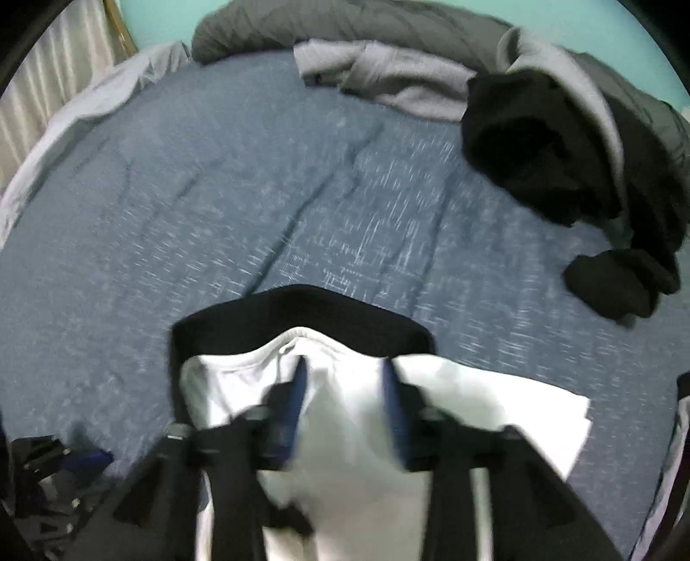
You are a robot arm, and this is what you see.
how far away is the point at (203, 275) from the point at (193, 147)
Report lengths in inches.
The vector from the point at (193, 147) to the point at (203, 275) has a length of 8.9 inches.
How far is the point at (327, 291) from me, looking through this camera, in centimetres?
The depth of the point at (327, 291) is 15.1 centimetres.
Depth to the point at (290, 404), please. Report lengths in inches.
The point at (290, 404) appears at a camera distance of 3.4 inches.
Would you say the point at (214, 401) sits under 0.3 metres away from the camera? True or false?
true
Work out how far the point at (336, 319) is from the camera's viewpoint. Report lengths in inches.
The distance from the camera to the point at (336, 319) is 5.9 inches.
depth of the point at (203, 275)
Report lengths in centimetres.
The point at (203, 275) sits 19.3 centimetres from the camera.
